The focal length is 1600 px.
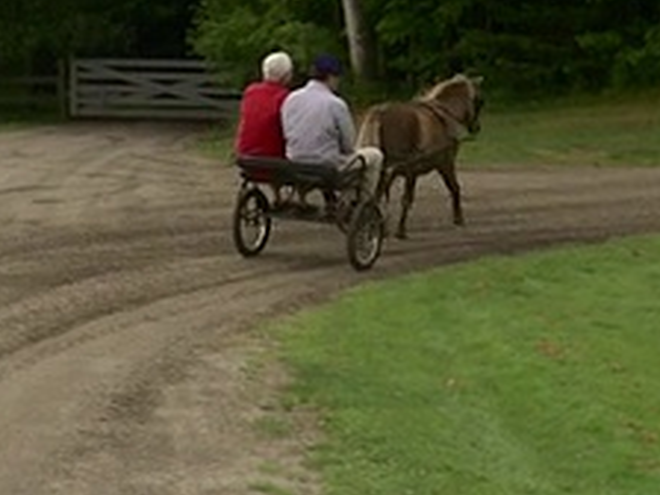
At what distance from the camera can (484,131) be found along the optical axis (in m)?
25.8

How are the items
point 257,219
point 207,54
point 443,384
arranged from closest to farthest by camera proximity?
1. point 443,384
2. point 257,219
3. point 207,54

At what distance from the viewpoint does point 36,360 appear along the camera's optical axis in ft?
33.1

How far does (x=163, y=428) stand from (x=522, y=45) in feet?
77.9

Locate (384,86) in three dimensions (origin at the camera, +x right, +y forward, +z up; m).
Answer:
(1.05, 30.83, 3.08)

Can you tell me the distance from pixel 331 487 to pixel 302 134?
19.5ft

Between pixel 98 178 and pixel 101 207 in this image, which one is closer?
pixel 101 207

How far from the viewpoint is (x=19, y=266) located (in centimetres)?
1327

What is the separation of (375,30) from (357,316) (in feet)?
65.4

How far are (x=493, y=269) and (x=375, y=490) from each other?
20.3ft

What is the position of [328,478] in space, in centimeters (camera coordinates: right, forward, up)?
(0, 792, -113)

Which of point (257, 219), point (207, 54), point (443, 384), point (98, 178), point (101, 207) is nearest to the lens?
point (443, 384)

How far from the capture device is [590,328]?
1172cm

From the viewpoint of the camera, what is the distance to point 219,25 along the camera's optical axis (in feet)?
99.8

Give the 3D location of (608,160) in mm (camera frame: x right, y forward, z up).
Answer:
(3823, 21804, 1194)

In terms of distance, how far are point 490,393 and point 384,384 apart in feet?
2.15

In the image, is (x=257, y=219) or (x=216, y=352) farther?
(x=257, y=219)

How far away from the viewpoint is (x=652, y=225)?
16322 millimetres

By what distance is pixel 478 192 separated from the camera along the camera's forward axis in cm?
1846

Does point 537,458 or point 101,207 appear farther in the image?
point 101,207

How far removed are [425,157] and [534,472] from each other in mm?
6789

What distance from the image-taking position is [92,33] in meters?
37.1

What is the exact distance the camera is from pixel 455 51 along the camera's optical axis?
102 feet
